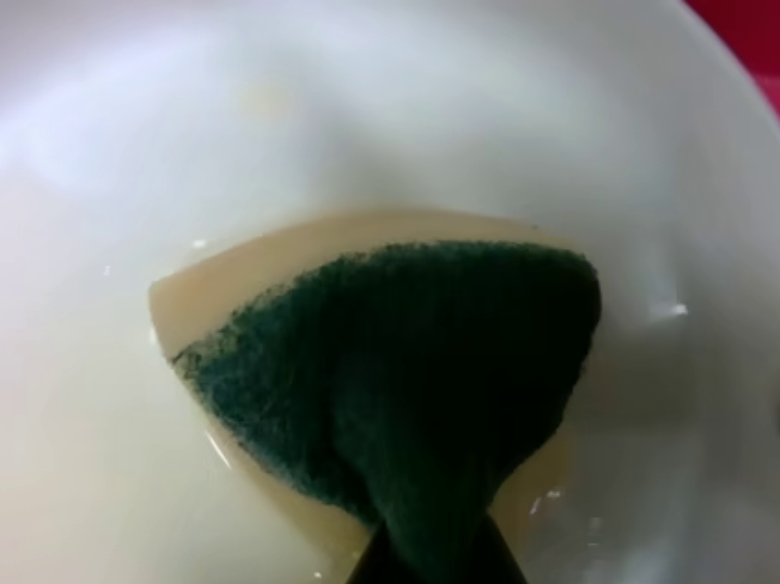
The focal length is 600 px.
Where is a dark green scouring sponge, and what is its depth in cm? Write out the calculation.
Position in the image: (385, 377)
Edge pixels: (297, 275), (540, 444)
Size in pixels = √((540 − 297)² + (444 − 275)²) = 296 px
Actual size ≈ 4.2 cm
Distance = focal length × actual size / size in pixels = 600 × 4.2 / 296 = 8.5 cm
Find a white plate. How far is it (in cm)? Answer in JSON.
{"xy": [89, 137], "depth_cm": 8.4}
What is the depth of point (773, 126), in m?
0.120
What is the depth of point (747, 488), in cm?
12.0
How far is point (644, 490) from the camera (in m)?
0.115
